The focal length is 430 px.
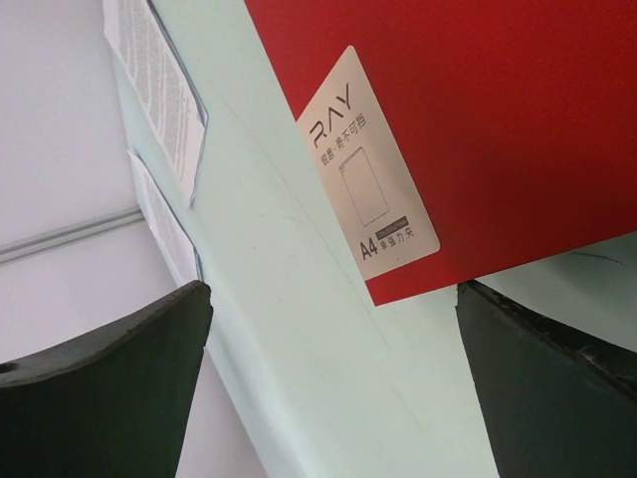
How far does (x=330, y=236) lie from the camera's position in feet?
0.884

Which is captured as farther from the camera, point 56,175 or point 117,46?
point 56,175

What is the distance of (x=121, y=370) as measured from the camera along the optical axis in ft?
0.289

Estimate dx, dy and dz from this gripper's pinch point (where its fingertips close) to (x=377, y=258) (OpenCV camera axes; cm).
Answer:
(1.9, -1.0, 2.6)

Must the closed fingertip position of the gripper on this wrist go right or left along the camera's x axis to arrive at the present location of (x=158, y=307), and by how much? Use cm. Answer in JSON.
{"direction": "left", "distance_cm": 4.8}

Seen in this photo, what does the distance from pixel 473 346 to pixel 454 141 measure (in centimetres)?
6.3

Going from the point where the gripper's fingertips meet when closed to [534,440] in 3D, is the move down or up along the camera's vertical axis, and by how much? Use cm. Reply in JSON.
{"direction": "down", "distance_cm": 2.6}

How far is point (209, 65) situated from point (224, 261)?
0.242 m

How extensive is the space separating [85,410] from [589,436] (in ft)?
0.287

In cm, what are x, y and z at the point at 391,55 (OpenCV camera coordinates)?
(2.4, -6.1, 14.1)

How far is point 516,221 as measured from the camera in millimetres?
120

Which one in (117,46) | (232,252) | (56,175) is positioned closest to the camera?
(232,252)

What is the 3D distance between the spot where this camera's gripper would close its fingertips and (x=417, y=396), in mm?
133

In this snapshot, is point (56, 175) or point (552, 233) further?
point (56, 175)

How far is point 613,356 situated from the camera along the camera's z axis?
79mm

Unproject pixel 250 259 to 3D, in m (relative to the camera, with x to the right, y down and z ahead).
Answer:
(-0.067, 0.020, 0.429)

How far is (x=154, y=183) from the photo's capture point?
2.399 ft

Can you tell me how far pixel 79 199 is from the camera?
89.0 centimetres

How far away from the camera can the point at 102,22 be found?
2.055 ft

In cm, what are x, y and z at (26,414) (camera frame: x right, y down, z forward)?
(-4.2, 2.5, 6.2)

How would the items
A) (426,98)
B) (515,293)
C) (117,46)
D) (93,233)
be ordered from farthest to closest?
(93,233) → (117,46) → (515,293) → (426,98)

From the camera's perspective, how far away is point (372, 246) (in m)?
0.176

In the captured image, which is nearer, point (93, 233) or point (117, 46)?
point (117, 46)

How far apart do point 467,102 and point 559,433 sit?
0.089m

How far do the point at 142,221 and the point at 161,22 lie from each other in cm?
70.8

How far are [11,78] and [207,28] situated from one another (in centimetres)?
46.9

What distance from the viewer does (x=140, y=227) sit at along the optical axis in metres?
1.032
